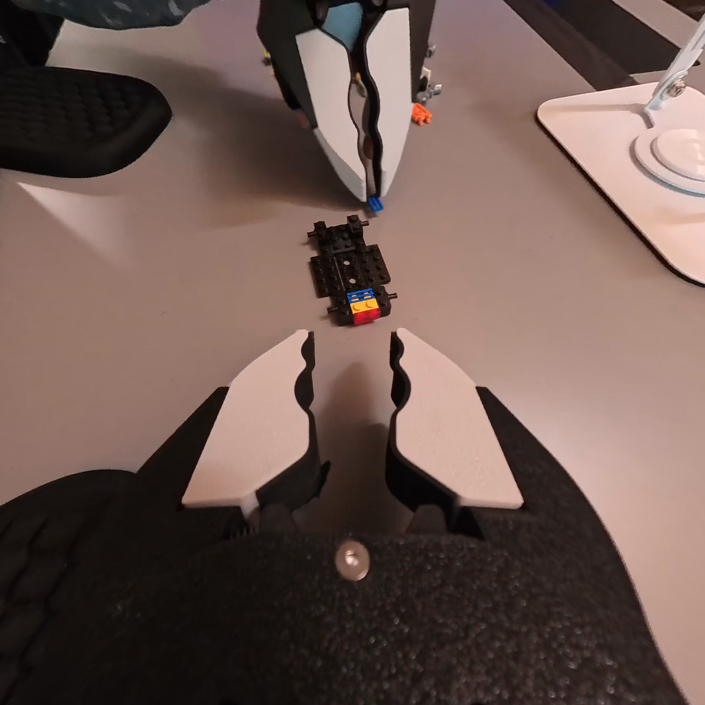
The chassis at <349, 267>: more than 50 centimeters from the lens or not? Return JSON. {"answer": false}
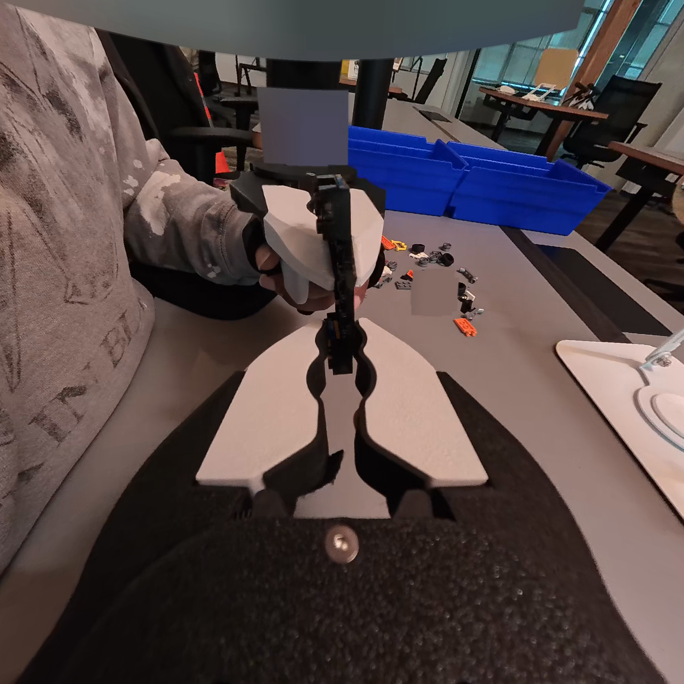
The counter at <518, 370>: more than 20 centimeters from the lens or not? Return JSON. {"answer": true}
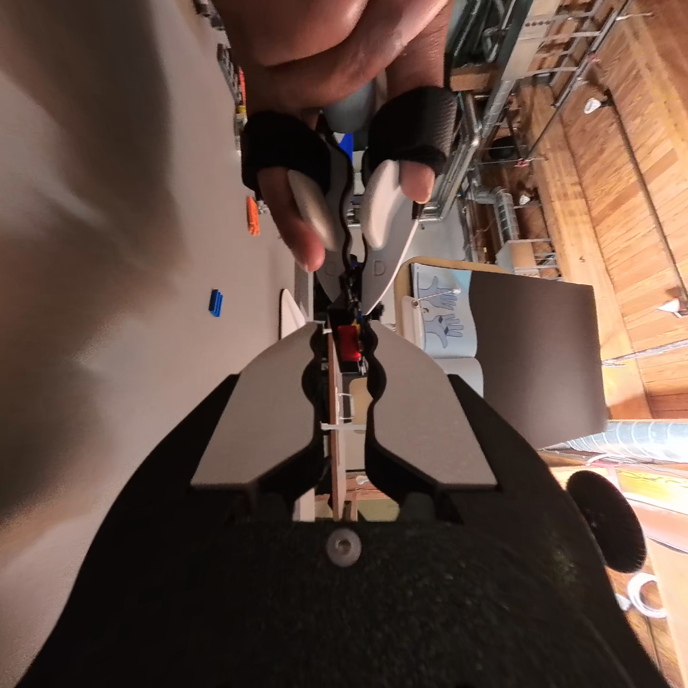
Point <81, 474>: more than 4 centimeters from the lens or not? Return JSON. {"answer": true}
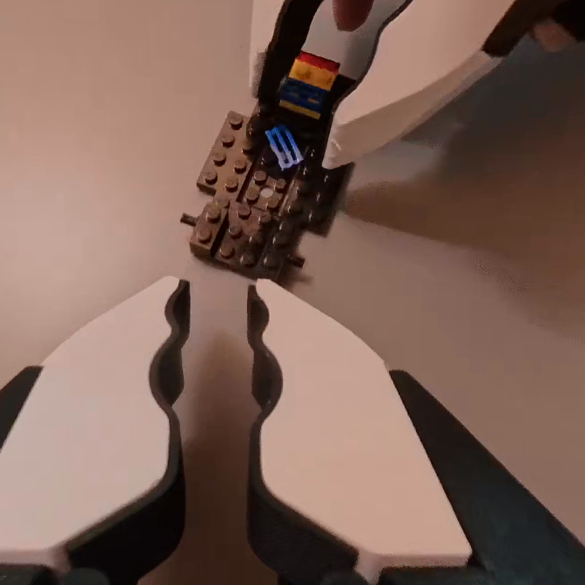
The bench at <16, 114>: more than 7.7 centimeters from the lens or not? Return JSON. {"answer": true}
